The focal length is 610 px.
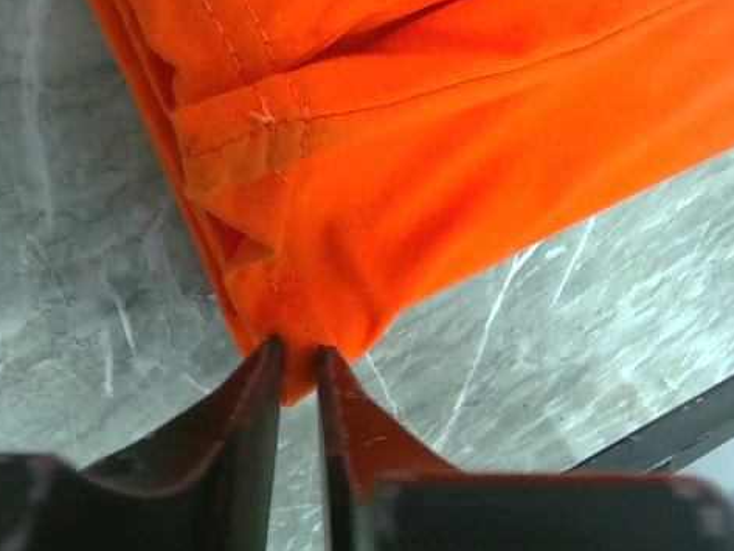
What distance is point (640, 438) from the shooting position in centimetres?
40.5

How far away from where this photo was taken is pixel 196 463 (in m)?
0.075

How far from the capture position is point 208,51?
9.8 cm

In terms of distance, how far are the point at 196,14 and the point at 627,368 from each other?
28.6 centimetres

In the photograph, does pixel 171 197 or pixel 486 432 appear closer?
pixel 171 197

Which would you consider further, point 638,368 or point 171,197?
point 638,368

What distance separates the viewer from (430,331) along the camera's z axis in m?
0.209

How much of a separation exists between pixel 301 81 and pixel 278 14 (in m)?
0.013

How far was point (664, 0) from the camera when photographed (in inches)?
5.25

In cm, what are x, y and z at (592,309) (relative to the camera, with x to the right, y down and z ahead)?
(9.1, 1.4, 25.4)

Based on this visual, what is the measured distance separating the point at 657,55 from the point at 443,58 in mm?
78

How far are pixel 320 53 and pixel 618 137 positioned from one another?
0.098 metres

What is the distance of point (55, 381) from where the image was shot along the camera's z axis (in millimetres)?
144

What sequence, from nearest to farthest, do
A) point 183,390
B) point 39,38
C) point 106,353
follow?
1. point 39,38
2. point 106,353
3. point 183,390

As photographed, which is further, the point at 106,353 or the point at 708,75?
the point at 708,75

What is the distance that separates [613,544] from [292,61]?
9.2 centimetres

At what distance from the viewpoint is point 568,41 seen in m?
0.123

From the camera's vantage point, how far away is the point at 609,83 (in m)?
0.158

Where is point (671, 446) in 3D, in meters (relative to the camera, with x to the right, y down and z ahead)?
(0.212, 0.120, 0.437)

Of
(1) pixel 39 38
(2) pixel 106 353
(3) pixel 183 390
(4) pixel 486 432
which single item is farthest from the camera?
(4) pixel 486 432

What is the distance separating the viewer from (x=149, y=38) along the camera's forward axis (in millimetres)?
94

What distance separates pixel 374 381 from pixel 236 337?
0.241ft

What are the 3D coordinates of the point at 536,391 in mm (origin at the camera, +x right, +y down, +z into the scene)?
(77, 53, 282)
